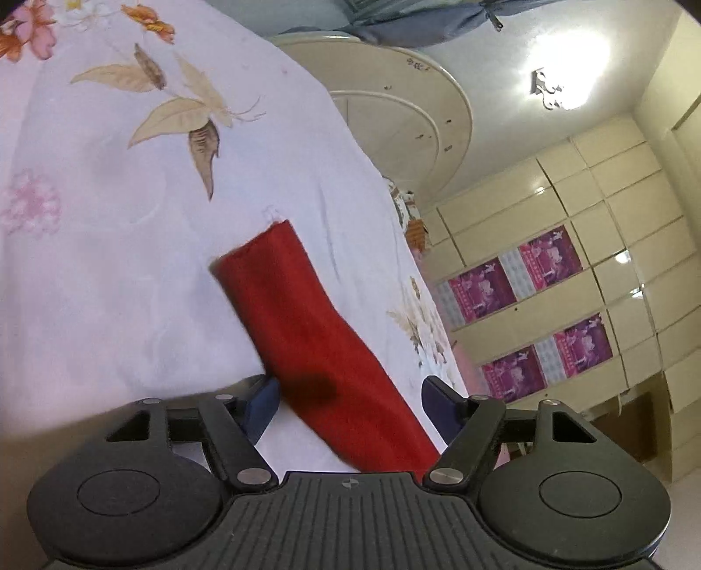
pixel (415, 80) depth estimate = 1.02 m
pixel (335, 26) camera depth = 0.73 m
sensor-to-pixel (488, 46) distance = 0.96 m
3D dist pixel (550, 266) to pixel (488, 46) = 1.83 m
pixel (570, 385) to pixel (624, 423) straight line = 1.12 m
